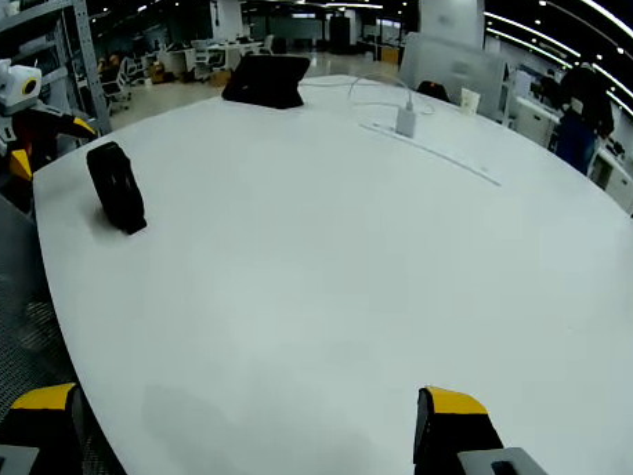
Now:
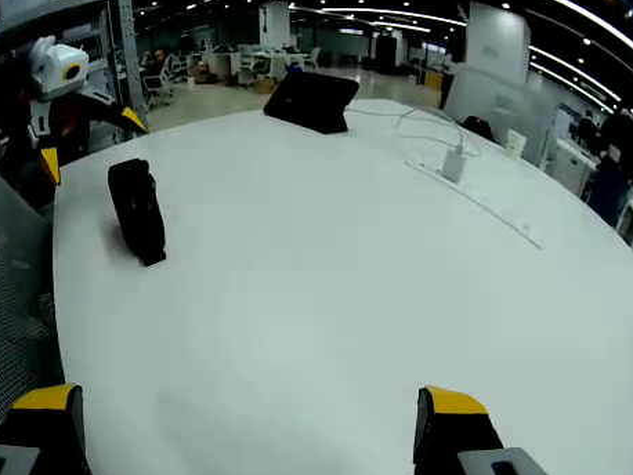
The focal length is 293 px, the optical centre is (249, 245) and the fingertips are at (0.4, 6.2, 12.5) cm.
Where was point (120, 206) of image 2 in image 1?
[101, 184]
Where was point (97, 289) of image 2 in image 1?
[86, 262]
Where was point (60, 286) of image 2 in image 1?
[50, 267]
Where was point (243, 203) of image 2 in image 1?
[211, 174]
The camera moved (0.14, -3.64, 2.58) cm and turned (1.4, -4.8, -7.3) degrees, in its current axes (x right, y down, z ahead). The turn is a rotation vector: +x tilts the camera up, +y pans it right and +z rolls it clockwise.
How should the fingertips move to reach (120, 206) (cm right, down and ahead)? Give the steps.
Same point in image 1: (101, 184)
Lens distortion: too large to triangulate
Depth by eye ≈ 29.4 cm
Right of the camera ≈ -13.9 cm
Down from the camera ≈ -4.2 cm
Offset = (right, down, depth) - fingertips = (-13.9, -4.2, 29.4) - (0.4, 6.2, 12.5) = (-14.3, -10.4, 16.9) cm
Between the fingers? no
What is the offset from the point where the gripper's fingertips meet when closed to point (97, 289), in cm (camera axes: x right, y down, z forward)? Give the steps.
Same point in image 1: (86, 262)
Lens distortion: too large to triangulate
Depth by eye ≈ 25.2 cm
Right of the camera ≈ -14.6 cm
Down from the camera ≈ 4.2 cm
Offset = (right, down, depth) - fingertips = (-14.6, 4.2, 25.2) - (0.4, 6.2, 12.5) = (-15.0, -2.0, 12.7) cm
Between the fingers? no
